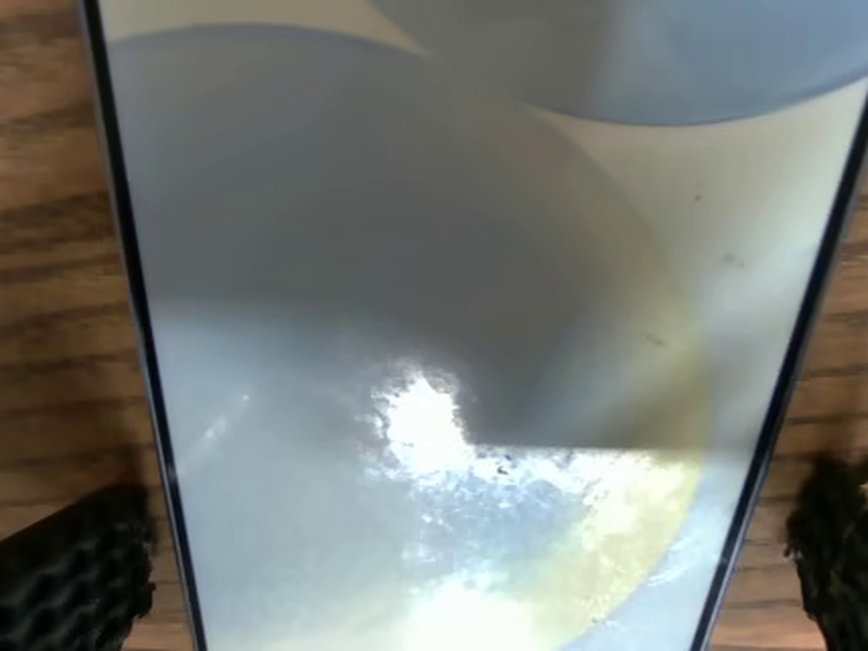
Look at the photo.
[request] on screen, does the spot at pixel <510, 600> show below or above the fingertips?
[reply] below
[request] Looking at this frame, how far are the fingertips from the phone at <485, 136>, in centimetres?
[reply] roughly 5.6 cm
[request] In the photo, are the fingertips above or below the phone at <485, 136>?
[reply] below
